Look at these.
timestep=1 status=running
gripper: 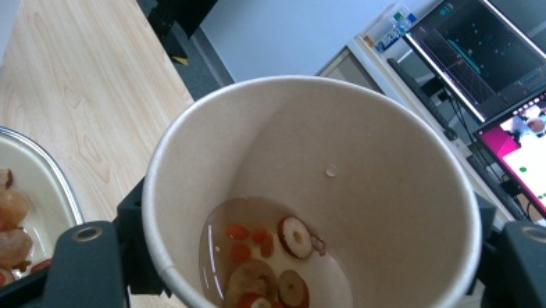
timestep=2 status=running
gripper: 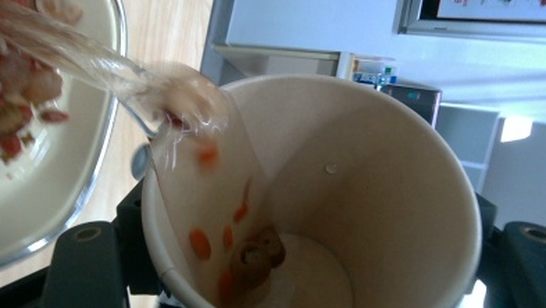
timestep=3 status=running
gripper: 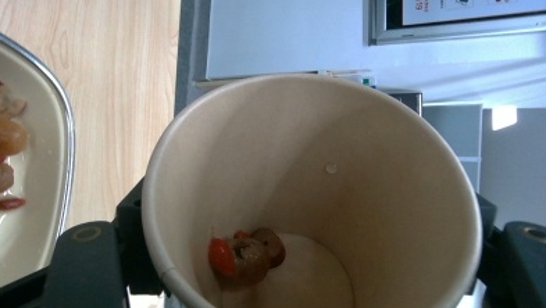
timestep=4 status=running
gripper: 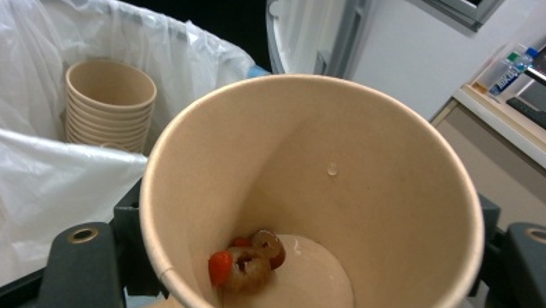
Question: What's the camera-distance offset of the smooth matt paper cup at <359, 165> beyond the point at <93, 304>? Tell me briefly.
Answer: By about 2.4 inches.

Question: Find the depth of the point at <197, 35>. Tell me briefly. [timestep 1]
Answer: Its depth is about 71.6 inches.

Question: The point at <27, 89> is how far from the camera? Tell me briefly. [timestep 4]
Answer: 9.4 inches or so.

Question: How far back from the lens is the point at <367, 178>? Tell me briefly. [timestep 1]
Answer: Roughly 4.2 inches.

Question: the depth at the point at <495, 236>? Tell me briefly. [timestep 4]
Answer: Roughly 2.8 inches from the viewpoint.

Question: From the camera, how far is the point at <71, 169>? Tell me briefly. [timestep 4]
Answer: Looks like 5.5 inches.

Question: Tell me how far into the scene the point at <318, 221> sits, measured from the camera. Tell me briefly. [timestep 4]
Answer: Estimated at 5.7 inches.

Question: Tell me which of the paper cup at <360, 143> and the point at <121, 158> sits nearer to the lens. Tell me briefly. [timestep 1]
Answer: The paper cup at <360, 143> is nearer.

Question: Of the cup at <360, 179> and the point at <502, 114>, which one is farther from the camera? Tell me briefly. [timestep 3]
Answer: The point at <502, 114>, by depth.

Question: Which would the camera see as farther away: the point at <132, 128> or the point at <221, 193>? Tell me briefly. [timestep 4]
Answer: The farther one is the point at <132, 128>.

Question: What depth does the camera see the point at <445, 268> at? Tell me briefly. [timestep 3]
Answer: Somewhere near 2.7 inches.

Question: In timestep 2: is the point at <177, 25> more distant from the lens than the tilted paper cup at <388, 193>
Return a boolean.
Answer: True

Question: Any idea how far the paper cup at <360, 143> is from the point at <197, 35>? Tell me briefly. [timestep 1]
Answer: Just about 75.8 inches.

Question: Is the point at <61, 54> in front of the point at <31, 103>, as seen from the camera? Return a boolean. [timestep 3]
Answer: False

